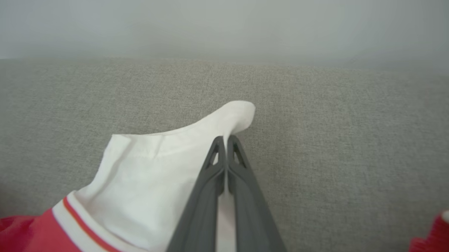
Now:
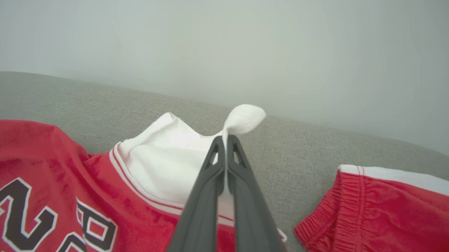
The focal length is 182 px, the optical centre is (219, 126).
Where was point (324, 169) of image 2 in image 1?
[388, 176]
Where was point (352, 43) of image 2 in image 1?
out of view
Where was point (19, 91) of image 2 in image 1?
out of view
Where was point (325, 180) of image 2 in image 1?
[393, 202]
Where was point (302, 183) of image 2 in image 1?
[351, 217]
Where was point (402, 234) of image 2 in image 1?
out of view
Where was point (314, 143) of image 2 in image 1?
[365, 120]
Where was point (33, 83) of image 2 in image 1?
out of view
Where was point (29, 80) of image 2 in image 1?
out of view
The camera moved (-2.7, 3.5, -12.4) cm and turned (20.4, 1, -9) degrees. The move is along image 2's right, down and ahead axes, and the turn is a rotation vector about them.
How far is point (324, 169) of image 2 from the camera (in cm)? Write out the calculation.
Match in image 1: (388, 176)
Lens distortion: too large to triangulate
Depth by eye ≈ 22.1 cm
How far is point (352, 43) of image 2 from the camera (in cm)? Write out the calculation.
Match in image 1: out of view, so can't triangulate
Depth by eye ≈ 26.8 cm
